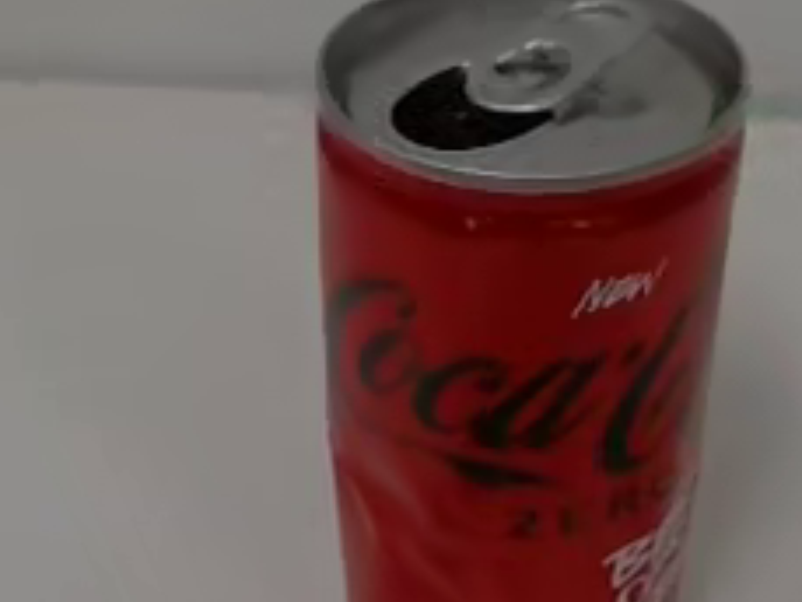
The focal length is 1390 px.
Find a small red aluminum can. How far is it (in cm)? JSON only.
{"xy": [530, 358], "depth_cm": 15.9}
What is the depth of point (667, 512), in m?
0.186
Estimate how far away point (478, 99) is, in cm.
16.4
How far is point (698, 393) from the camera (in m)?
0.179
